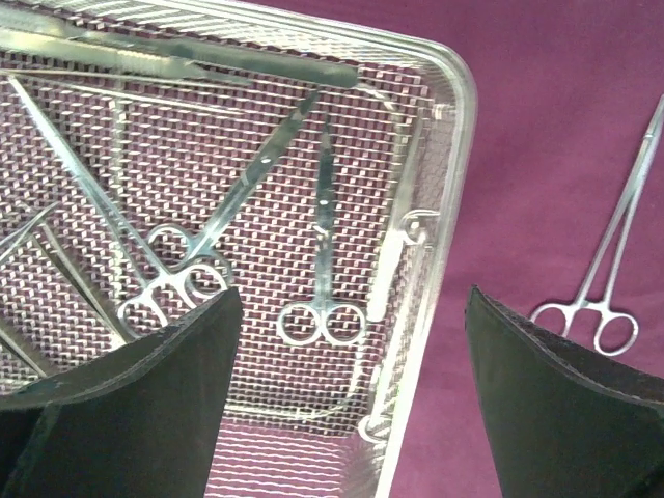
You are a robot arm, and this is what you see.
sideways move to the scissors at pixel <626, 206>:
right 16 centimeters
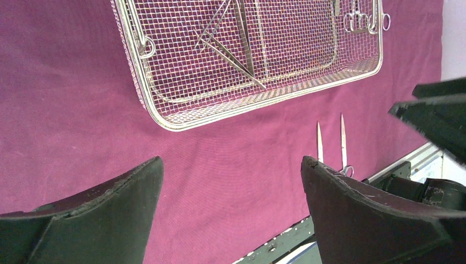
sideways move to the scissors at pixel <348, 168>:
right 22 centimeters
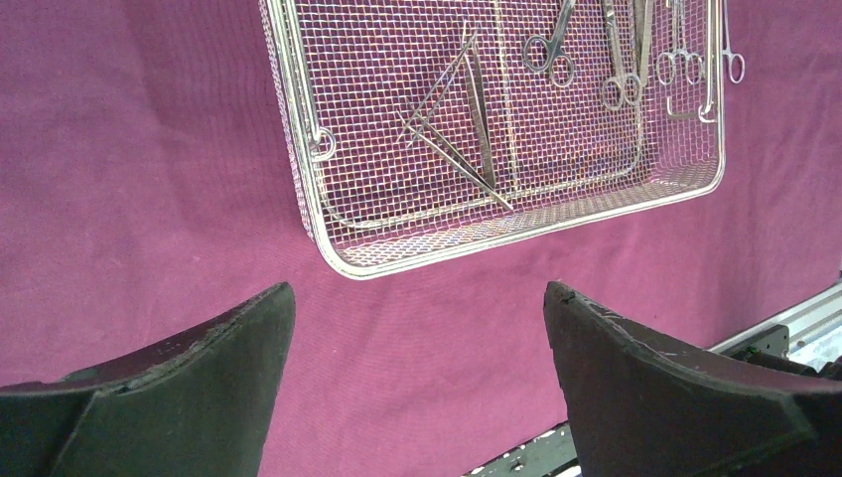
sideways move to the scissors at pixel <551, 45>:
right 11 centimeters
